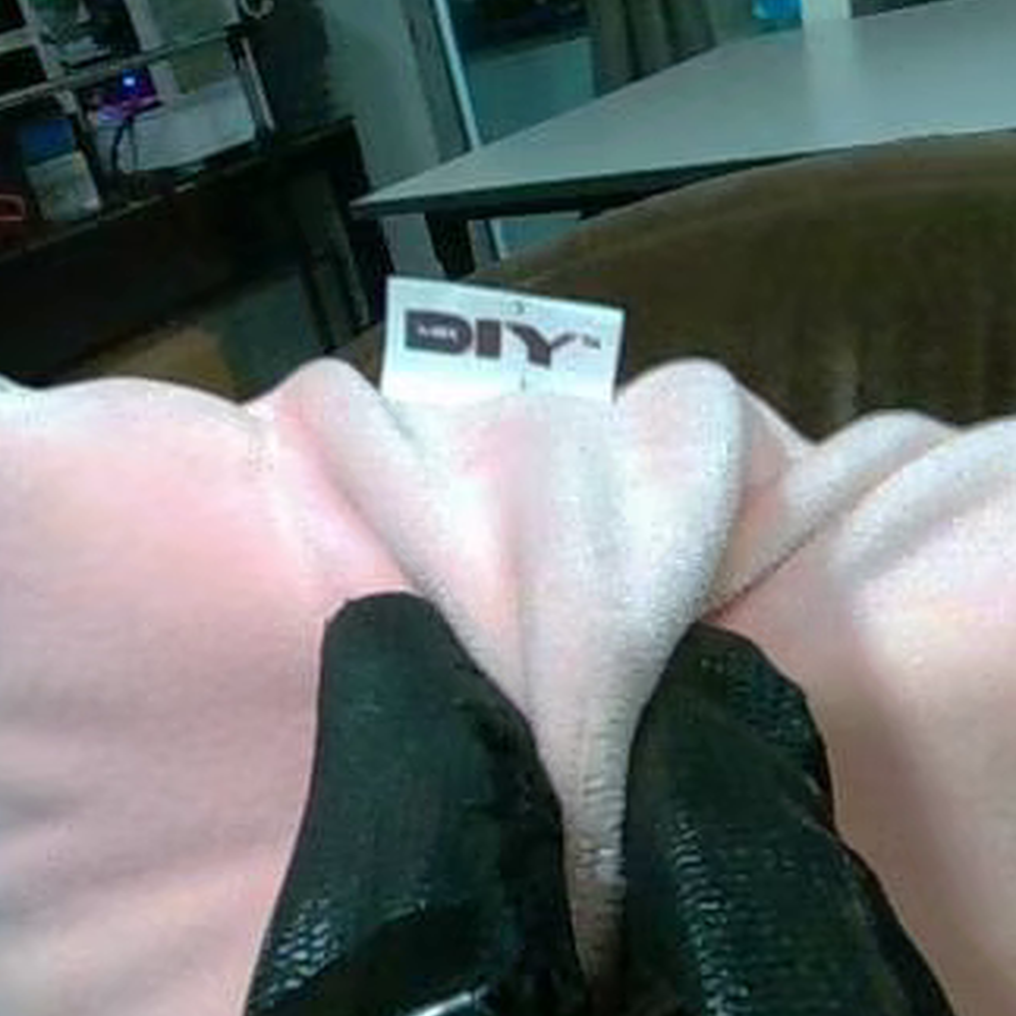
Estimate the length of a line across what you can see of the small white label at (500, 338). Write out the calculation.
True size: about 2.6 cm
Endpoints: (385, 338), (621, 338)
Size in pixels = 621 - 385 = 236 px
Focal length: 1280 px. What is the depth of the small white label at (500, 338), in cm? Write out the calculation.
Distance from the camera = focal length * true size / size in pixels = 1280 * 2.6 / 236 = 14.1 cm
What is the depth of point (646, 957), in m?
0.064
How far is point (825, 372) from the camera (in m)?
0.741
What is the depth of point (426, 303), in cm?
13.7
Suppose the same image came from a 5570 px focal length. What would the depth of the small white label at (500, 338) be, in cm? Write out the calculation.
Distance from the camera = focal length * true size / size in pixels = 5570 * 2.6 / 236 = 61.4 cm
